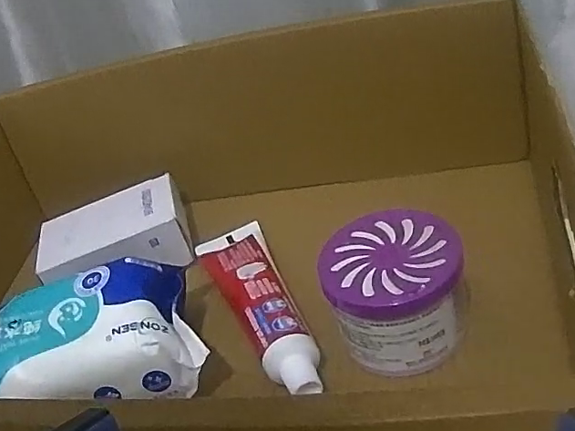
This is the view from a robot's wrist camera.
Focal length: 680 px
If someone pokes the left side of the red toothpaste tube from the camera's perspective, does it slide closer or farther with respect to the purple lid?
closer
Which way, leftward or rightward in the camera's view, must the purple lid be slid to knock into the red toothpaste tube?
leftward
